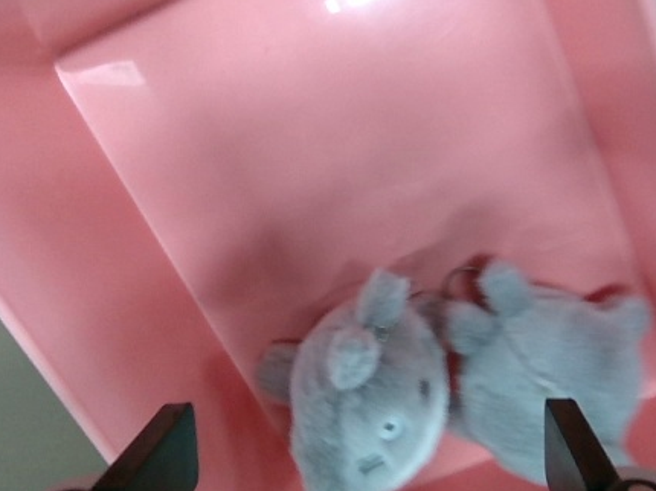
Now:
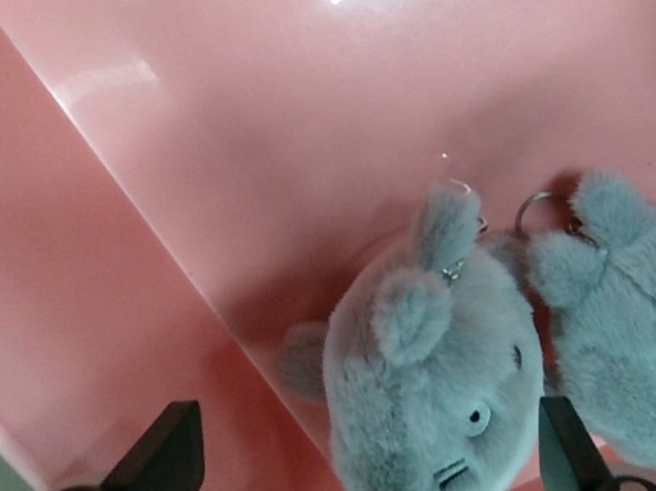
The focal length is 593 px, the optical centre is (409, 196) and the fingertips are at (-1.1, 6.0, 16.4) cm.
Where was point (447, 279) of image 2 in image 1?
[380, 334]
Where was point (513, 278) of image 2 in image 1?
[431, 330]
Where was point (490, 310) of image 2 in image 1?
[408, 356]
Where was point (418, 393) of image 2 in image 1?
[353, 409]
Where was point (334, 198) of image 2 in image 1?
[312, 255]
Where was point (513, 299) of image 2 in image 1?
[428, 347]
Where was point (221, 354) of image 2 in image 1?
[215, 360]
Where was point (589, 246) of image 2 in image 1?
[488, 313]
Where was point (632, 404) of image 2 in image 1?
[503, 427]
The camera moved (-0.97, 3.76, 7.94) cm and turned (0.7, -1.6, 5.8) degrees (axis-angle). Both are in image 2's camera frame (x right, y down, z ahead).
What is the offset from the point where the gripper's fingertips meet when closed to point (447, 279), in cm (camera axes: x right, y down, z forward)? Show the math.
Match in image 1: (380, 334)
Lens distortion: small
Corrected for the turn = (380, 334) rotated by (-0.7, 1.6, -5.8) degrees = (411, 343)
Disparity in y = 343 − 279 = 64 px
Pixels from centre = 343 − 196 = 147 px
Depth = (focal length × move down − pixels from centre × move ahead) ÷ disparity = (593 × 3.76 − 147 × 7.94) ÷ 64 = (2229.68 − 1167.18) ÷ 64 = 1062.5 ÷ 64 = 16.6 cm
Right of the camera = (x − centre x) × depth ÷ focal length = (447 − 409) × 16.6 ÷ 593 = 1.1 cm
Down from the camera = (y − centre y) × depth ÷ focal length = (279 − 196) × 16.6 ÷ 593 = 2.3 cm
Offset = (right, down, depth) − fingertips = (1.1, 2.3, 16.6) − (-1.1, 6.0, 16.4) = (2.2, -3.7, 0.2) cm
Between the fingers? no
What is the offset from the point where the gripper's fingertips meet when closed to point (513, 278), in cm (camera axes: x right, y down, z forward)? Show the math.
Match in image 1: (431, 330)
Lens distortion: small
Corrected for the turn = (431, 330) rotated by (-0.7, 1.6, -5.8) degrees = (462, 334)
Disparity in y = 334 − 278 = 56 px
Pixels from centre = 334 − 196 = 138 px
Depth = (focal length × move down − pixels from centre × move ahead) ÷ disparity = (593 × 3.76 − 138 × 7.94) ÷ 56 = (2229.68 − 1095.72) ÷ 56 = 1133.96 ÷ 56 = 20.2 cm
Right of the camera = (x − centre x) × depth ÷ focal length = (513 − 409) × 20.2 ÷ 593 = 3.5 cm
Down from the camera = (y − centre y) × depth ÷ focal length = (278 − 196) × 20.2 ÷ 593 = 2.8 cm
Offset = (right, down, depth) − fingertips = (3.5, 2.8, 20.2) − (-1.1, 6.0, 16.4) = (4.6, -3.2, 3.8) cm
Between the fingers? no
